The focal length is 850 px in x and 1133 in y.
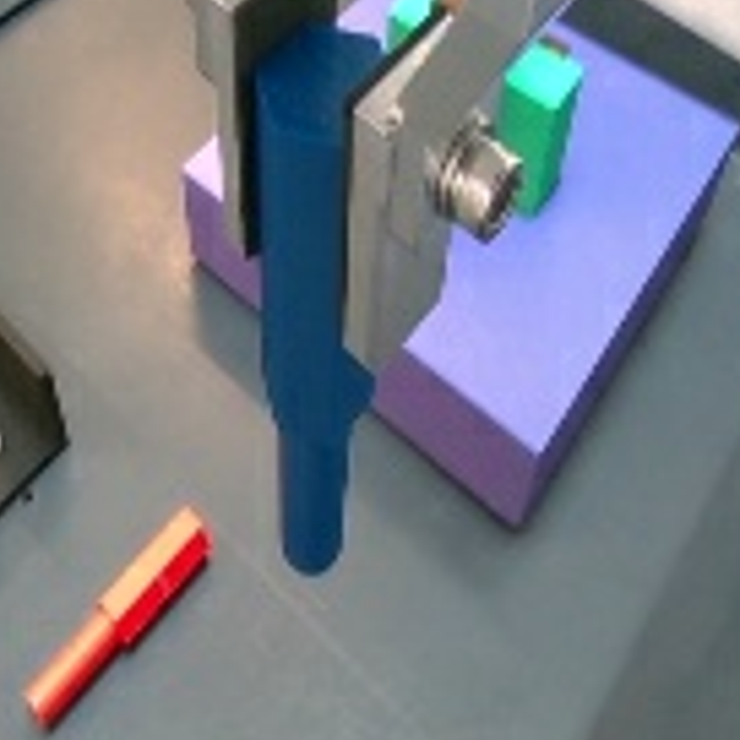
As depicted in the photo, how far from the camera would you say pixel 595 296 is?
1.473 ft

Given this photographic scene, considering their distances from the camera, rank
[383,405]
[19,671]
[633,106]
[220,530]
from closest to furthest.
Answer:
[19,671] → [220,530] → [383,405] → [633,106]

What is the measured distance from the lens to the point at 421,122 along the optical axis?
4.46 inches

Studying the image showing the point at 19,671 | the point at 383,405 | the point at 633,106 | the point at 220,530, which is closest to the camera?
the point at 19,671

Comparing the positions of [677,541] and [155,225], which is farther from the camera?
[155,225]

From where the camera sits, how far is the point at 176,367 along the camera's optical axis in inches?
18.74

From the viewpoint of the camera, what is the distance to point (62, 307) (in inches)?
19.36

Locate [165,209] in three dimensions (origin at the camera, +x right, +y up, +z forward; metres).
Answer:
(-0.131, 0.077, 0.538)

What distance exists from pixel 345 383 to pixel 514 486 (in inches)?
10.73

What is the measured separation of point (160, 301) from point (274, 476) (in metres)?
0.117

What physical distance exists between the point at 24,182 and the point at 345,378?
1.483 ft

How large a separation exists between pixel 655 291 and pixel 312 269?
0.391 m

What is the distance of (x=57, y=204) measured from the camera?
0.533m

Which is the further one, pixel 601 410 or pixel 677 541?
pixel 601 410

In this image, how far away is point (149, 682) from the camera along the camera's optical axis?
38.5 cm

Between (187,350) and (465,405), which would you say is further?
(187,350)

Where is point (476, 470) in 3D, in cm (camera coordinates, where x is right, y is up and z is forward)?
(5.2, -3.8, 43.2)

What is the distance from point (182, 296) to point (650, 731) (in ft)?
1.006

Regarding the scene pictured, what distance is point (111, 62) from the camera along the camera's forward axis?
1.991ft

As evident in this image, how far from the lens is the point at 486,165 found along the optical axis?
0.115m

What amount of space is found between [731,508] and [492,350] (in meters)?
0.135

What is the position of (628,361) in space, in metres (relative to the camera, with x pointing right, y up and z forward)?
(0.147, 0.003, 0.503)

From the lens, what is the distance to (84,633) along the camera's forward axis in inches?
14.75
